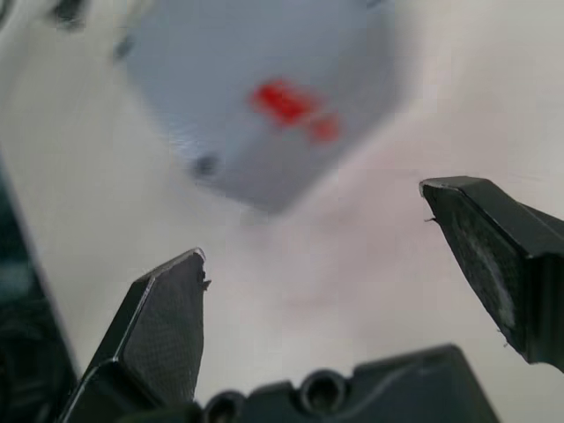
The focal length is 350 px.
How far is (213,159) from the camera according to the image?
10.0cm

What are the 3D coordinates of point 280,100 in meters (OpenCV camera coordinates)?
(-0.001, -0.031, 0.099)

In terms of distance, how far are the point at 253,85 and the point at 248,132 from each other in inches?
0.52

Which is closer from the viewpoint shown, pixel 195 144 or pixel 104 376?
pixel 104 376

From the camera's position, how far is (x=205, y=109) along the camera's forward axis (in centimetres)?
9.9

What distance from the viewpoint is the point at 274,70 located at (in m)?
0.096

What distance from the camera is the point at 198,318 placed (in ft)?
0.304

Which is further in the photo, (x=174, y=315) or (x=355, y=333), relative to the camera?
(x=355, y=333)

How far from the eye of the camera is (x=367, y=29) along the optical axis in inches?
3.86

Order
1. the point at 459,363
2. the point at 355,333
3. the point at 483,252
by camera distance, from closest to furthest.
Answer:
the point at 459,363 < the point at 483,252 < the point at 355,333

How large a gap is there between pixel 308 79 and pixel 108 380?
0.285 ft

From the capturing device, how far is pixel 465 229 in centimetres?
8.1

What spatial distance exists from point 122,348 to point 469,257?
7.8 cm

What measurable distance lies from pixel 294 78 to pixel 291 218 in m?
0.056

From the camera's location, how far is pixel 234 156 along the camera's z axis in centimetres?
10.2

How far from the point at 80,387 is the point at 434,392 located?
62mm

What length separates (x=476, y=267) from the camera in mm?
80

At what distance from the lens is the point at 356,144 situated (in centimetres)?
13.6

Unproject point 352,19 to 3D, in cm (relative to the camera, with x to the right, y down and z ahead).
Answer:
(1.9, -5.2, 9.5)

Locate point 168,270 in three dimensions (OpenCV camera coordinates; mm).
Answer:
(-30, 16, 90)

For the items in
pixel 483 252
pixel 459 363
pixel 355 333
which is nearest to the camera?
pixel 459 363

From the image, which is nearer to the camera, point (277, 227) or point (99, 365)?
point (99, 365)

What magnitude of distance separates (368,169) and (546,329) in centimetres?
8.1
